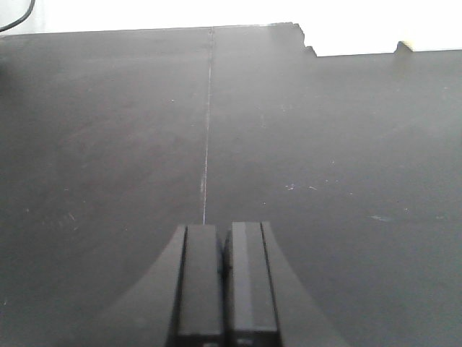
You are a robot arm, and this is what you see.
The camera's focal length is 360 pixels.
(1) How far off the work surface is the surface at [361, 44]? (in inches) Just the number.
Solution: 0.8
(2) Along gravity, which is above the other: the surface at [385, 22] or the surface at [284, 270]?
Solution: surface at [284, 270]
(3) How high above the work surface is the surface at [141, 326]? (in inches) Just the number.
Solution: 6.3
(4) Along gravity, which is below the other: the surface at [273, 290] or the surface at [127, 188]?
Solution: surface at [127, 188]
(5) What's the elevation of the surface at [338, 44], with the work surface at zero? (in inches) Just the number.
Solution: 0.8
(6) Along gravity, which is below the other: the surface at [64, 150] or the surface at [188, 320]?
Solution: surface at [64, 150]
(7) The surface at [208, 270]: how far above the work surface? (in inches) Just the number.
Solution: 5.9
